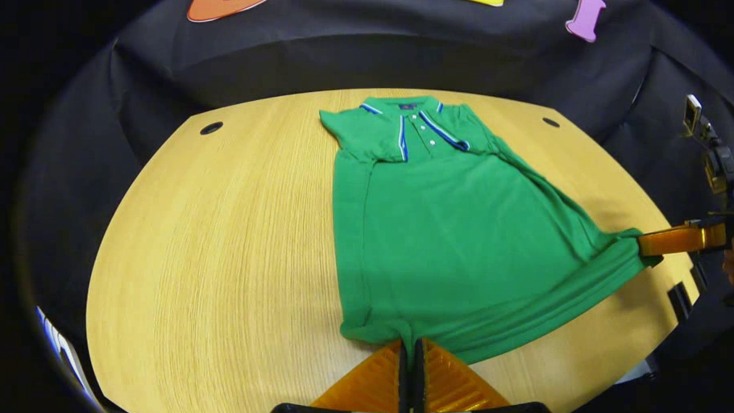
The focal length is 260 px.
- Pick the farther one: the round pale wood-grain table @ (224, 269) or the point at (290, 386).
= round pale wood-grain table @ (224, 269)
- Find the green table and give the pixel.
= No green table visible.
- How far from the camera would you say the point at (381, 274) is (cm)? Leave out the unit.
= 22.1
